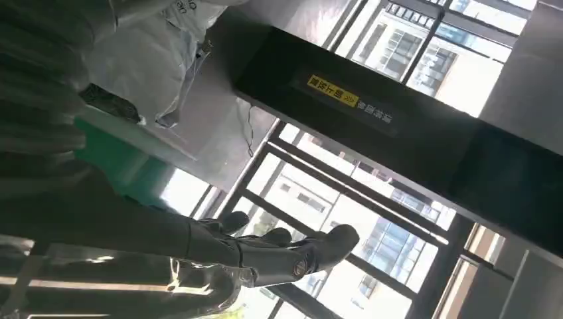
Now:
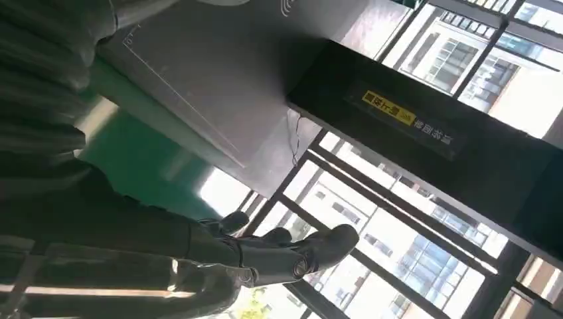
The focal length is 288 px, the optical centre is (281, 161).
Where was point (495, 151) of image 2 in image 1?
[430, 125]
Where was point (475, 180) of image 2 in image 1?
[414, 154]
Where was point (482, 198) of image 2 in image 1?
[421, 170]
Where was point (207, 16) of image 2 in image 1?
out of view
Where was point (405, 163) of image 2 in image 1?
[355, 145]
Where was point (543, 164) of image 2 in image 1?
[470, 135]
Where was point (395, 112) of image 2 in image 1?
[339, 95]
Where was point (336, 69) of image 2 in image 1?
[281, 56]
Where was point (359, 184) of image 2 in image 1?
[322, 173]
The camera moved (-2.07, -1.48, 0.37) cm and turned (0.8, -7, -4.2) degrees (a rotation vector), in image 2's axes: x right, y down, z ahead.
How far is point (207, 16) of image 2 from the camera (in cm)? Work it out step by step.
Same point in image 1: out of view, so can't triangulate
Estimated depth ≈ 27.9 cm
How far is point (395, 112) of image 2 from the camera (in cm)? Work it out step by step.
Same point in image 1: (339, 95)
Lens distortion: small
Corrected for the turn = (339, 95) rotated by (-0.8, 7, 4.2) degrees = (381, 103)
Shift in x = 381 − 395 = -14 px
Pixels from centre = 381 − 281 = 100 px
Depth = (focal length × move right − pixels from centre × move ahead) / shift = (288 × (-2.07) − 100 × 0.37) / (-14) = (-596.16 − 37) / (-14) = -633.16 / (-14) = 45.2 cm
